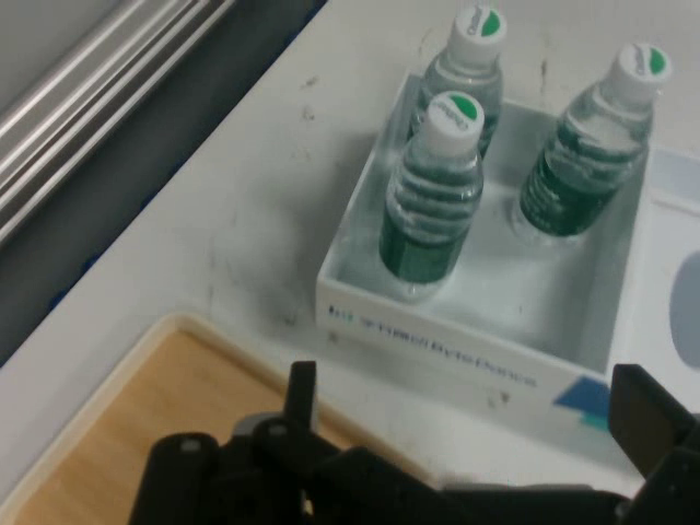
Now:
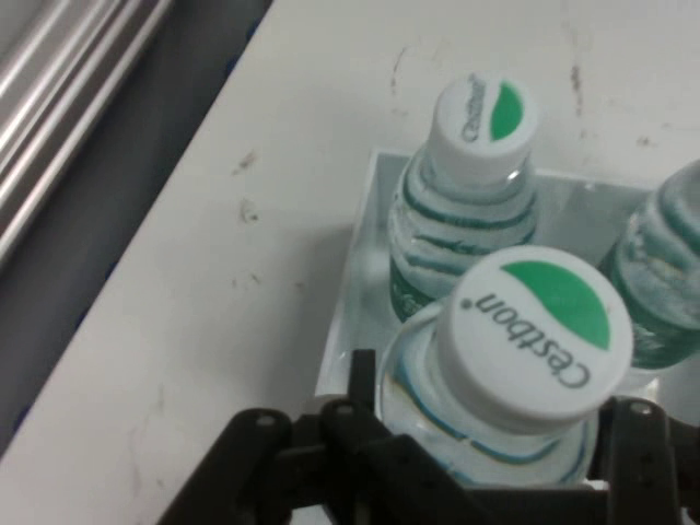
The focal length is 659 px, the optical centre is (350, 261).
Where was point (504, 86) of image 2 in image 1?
[491, 12]
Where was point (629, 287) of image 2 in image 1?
[548, 165]
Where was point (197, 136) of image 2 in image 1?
[279, 60]
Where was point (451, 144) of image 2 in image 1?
[461, 34]
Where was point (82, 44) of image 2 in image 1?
out of view
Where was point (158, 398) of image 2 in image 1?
[232, 217]
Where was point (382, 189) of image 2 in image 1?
[406, 101]
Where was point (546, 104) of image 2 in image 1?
[521, 80]
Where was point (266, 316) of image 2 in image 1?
[311, 180]
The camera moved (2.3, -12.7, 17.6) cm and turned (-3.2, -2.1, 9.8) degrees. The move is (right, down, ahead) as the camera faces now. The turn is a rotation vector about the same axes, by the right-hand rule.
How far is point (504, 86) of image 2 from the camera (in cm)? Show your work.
Match in image 1: (491, 12)
Lens distortion: small
Corrected for the turn = (491, 12) rotated by (3.2, 2.1, -9.8) degrees = (471, -56)
Shift in y = -56 - 86 = -142 px
Pixels from centre = -56 - 261 = -317 px
Depth = (focal length * move down - pixels from centre * move ahead) / shift = (659 * (-12.7) - (-317) * 17.6) / (-142) = (-8369.3 - (-5579.2)) / (-142) = -2790.1 / (-142) = 19.6 cm
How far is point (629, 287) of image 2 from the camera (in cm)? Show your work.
Match in image 1: (548, 165)
Lens distortion: small
Corrected for the turn = (548, 165) rotated by (3.2, 2.1, -9.8) degrees = (554, 91)
Shift in y = 91 - 287 = -196 px
Pixels from centre = 91 - 261 = -170 px
Depth = (focal length * move down - pixels from centre * move ahead) / shift = (659 * (-12.7) - (-170) * 17.6) / (-196) = (-8369.3 - (-2992)) / (-196) = -5377.3 / (-196) = 27.4 cm
